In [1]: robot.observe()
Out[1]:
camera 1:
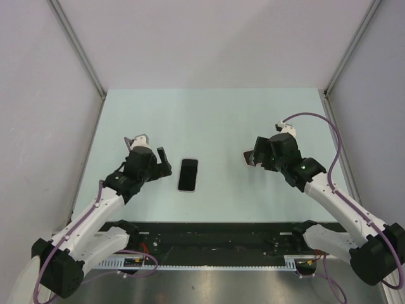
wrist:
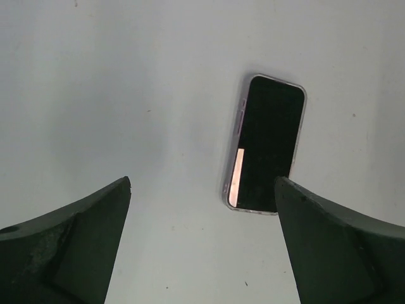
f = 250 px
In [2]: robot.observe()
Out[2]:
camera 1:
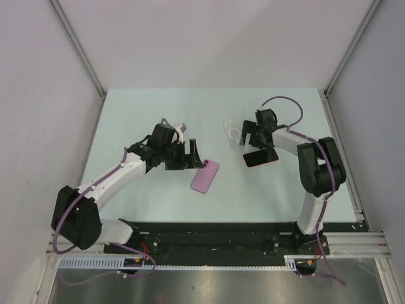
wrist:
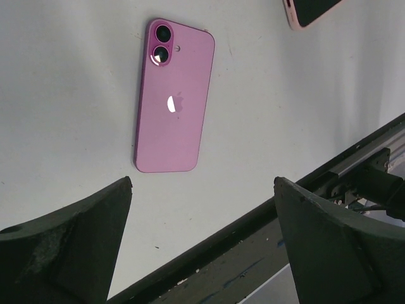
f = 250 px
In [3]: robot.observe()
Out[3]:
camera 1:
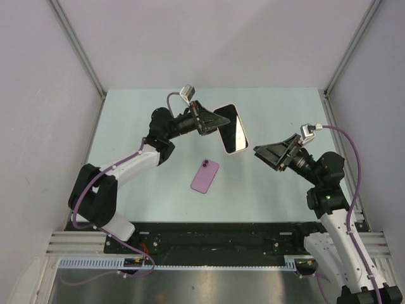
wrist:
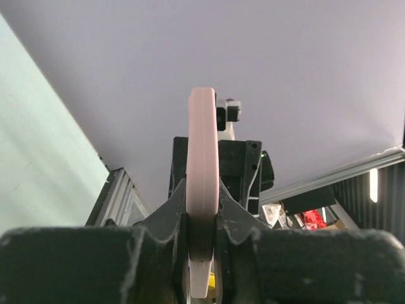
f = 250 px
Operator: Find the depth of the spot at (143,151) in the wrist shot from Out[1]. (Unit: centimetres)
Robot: 24.6 centimetres
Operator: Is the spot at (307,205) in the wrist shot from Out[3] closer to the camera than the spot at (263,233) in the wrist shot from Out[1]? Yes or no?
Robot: no
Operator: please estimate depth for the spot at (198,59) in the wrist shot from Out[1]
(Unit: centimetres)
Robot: 25.5 centimetres
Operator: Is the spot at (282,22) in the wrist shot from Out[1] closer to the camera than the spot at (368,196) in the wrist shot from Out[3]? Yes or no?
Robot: yes
